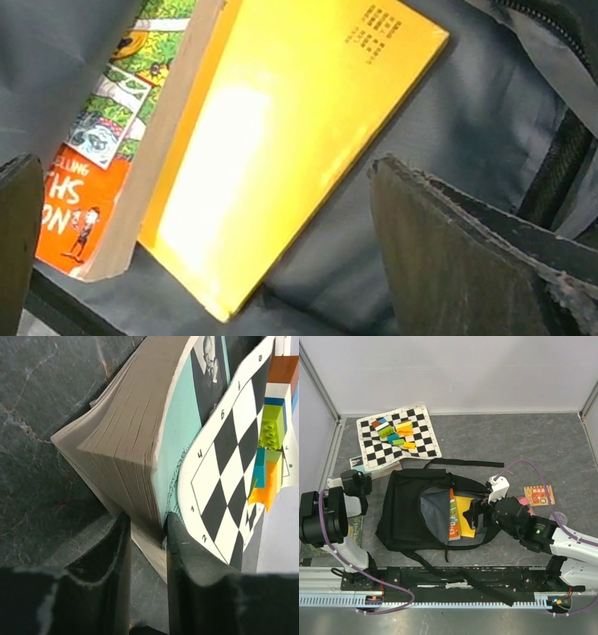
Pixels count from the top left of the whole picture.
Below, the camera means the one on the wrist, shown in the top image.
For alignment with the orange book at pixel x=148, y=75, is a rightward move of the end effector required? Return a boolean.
false
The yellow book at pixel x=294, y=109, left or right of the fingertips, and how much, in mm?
right by 36 mm
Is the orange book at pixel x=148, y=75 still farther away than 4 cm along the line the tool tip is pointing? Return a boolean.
true
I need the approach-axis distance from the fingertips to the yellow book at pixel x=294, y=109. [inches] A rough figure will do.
3 in
